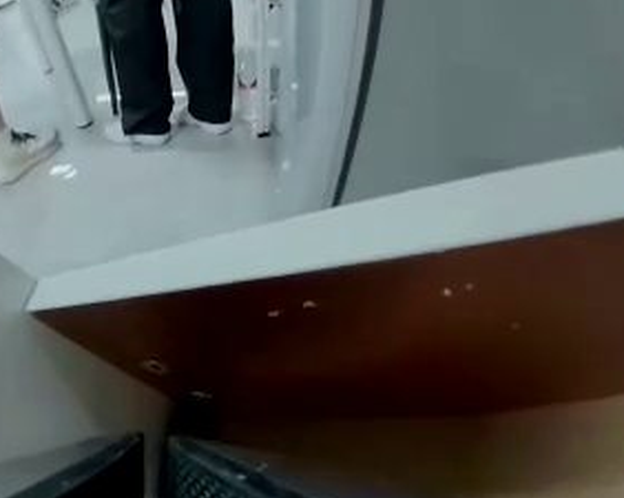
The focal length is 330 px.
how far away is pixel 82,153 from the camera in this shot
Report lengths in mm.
Roughly 865 mm.
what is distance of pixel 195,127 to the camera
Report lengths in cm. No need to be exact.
About 101 cm from the camera.
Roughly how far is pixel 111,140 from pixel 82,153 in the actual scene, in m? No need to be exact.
About 0.11 m.
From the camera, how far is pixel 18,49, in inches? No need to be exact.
Roughly 59 in from the viewpoint.
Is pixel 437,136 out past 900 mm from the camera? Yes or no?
no
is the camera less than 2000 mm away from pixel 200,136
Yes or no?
yes
